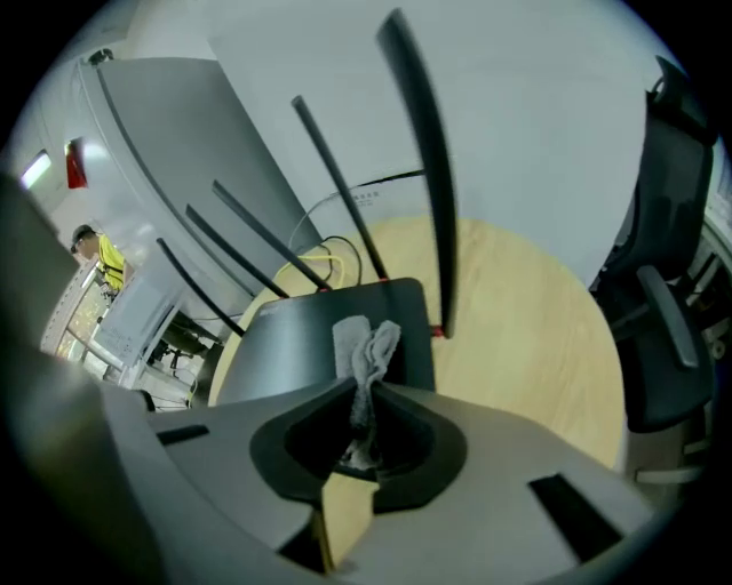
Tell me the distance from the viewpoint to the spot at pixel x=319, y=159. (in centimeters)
35.8 centimeters

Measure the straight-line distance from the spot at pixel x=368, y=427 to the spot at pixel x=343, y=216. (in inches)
19.0 inches

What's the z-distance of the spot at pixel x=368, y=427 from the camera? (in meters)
0.094 meters

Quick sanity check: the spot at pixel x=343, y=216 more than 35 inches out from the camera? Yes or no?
no

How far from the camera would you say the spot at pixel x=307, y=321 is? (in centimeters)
19.1 centimeters

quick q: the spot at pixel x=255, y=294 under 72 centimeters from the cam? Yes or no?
yes

